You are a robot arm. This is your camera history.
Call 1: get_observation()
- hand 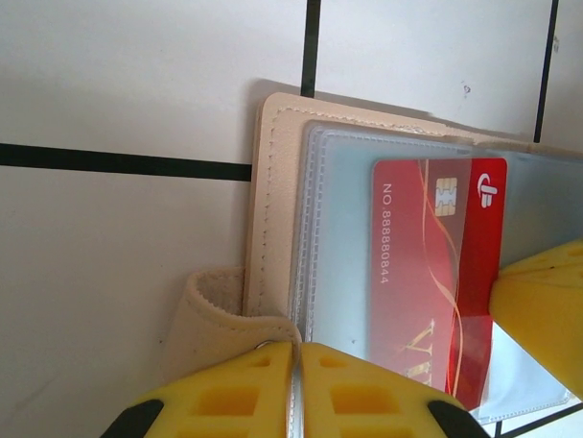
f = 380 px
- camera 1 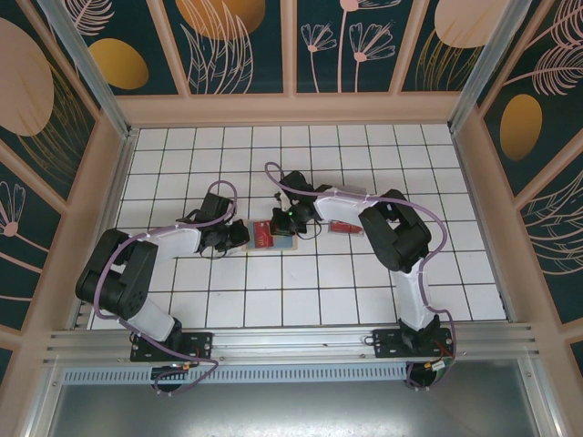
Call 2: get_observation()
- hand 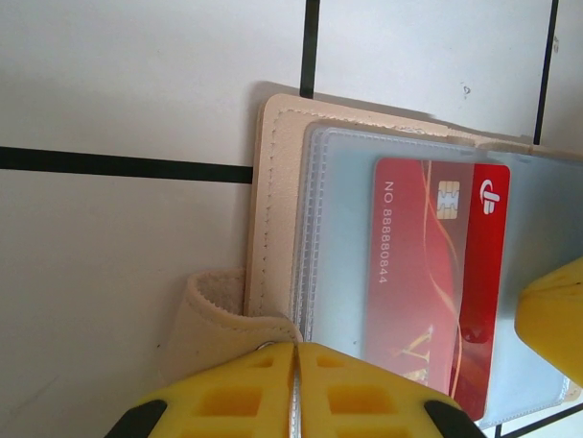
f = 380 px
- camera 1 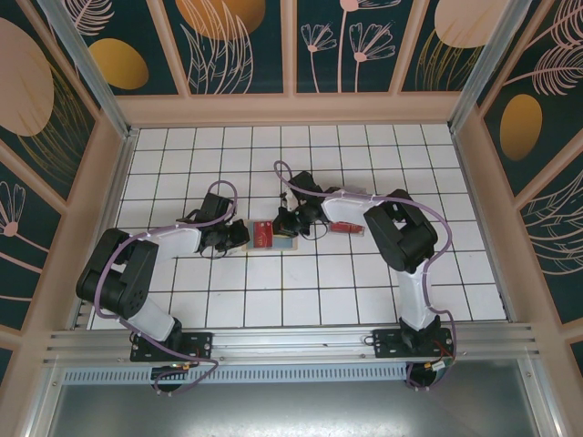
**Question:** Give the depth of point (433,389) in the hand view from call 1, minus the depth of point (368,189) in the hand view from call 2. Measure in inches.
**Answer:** -1.2

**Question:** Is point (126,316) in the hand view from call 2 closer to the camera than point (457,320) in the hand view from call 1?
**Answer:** yes

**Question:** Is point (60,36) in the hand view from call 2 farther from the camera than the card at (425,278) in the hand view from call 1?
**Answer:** no

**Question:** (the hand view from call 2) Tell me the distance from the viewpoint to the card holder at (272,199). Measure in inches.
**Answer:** 3.6

